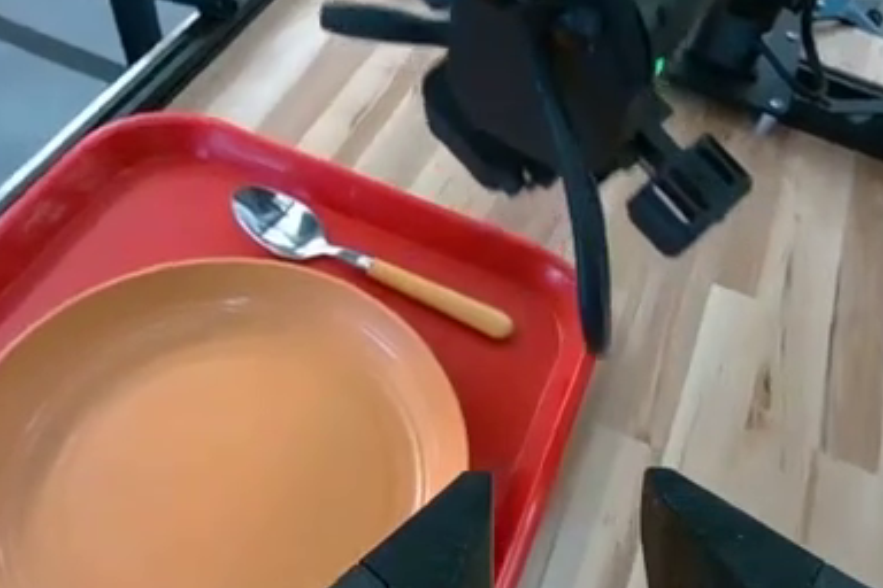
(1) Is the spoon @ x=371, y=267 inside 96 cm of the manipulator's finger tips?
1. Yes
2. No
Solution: 1. Yes
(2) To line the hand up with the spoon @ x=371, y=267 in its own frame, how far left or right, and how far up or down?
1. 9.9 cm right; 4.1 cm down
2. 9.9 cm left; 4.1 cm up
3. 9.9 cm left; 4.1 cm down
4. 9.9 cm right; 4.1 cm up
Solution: 3. 9.9 cm left; 4.1 cm down
